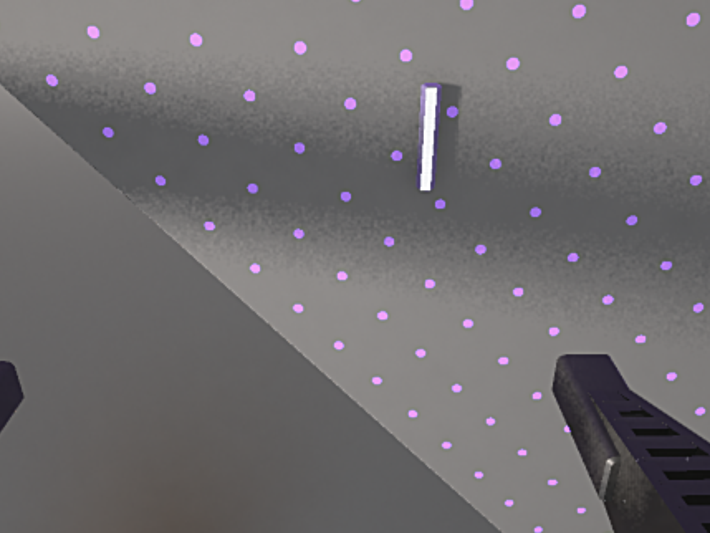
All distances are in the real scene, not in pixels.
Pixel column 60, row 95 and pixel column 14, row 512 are 5.5ft apart.
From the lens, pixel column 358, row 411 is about 4.4ft away.
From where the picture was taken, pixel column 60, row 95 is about 0.9ft away.
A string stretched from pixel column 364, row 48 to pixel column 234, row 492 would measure 4.7ft.
